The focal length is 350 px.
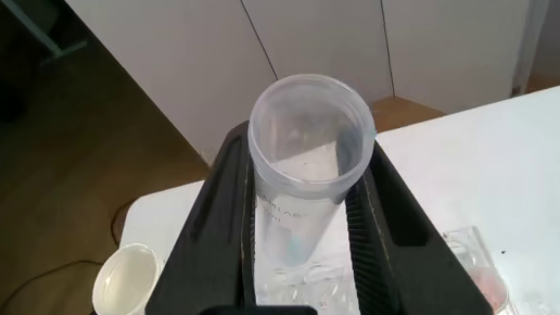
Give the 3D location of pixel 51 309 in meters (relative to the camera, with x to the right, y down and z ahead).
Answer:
(-0.953, 0.632, 1.419)

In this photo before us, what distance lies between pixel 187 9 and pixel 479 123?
2.806 ft

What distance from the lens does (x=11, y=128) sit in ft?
7.917

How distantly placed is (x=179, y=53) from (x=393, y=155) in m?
0.842

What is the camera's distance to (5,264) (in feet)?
5.450

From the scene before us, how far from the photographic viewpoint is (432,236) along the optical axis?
82mm

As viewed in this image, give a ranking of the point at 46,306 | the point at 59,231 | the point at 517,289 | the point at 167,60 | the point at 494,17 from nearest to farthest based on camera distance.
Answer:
the point at 517,289, the point at 494,17, the point at 167,60, the point at 46,306, the point at 59,231

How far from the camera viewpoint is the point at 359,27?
114.3 cm

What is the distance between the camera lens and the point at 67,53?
109.18 inches

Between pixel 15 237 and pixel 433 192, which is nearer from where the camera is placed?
pixel 433 192

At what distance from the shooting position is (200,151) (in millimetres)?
1333

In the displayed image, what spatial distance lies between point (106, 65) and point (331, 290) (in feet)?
8.545

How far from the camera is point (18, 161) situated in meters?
2.144

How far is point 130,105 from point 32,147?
2.517ft

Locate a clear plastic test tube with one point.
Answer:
(308,166)

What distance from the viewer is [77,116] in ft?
7.198

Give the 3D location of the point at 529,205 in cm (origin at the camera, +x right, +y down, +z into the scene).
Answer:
(24.1, 4.7, 35.0)

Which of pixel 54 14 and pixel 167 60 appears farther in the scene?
pixel 54 14
